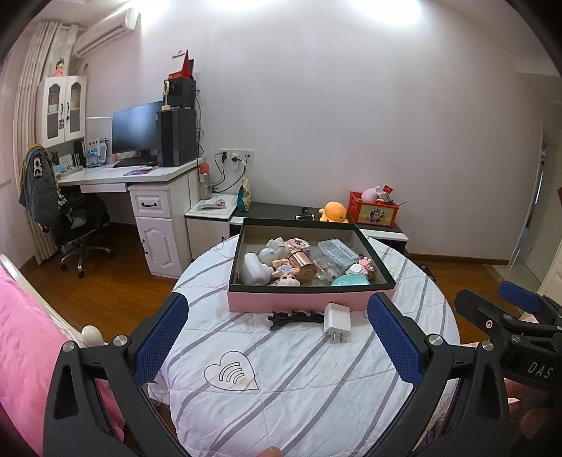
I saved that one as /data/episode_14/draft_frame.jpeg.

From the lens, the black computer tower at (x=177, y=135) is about 111.7 centimetres away.
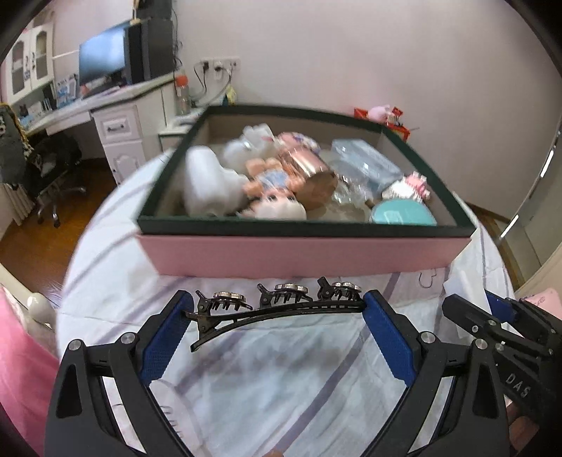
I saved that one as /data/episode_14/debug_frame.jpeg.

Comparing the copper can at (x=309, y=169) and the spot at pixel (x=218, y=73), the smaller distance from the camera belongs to the copper can at (x=309, y=169).
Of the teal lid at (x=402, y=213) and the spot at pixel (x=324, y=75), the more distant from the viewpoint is the spot at pixel (x=324, y=75).
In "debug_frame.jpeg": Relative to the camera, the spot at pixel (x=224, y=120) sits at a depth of 27.8 centimetres.
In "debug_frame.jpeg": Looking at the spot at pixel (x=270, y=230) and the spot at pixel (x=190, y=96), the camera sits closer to the spot at pixel (x=270, y=230).
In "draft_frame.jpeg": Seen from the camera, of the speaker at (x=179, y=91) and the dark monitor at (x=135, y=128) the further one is the dark monitor.
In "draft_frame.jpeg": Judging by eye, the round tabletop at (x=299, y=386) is 21.9 centimetres from the camera.
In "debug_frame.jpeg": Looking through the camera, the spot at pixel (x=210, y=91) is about 110.3 centimetres away.
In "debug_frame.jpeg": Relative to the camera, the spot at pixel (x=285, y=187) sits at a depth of 16.8 centimetres.
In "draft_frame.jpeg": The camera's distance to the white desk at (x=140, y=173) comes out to 108.6 centimetres.
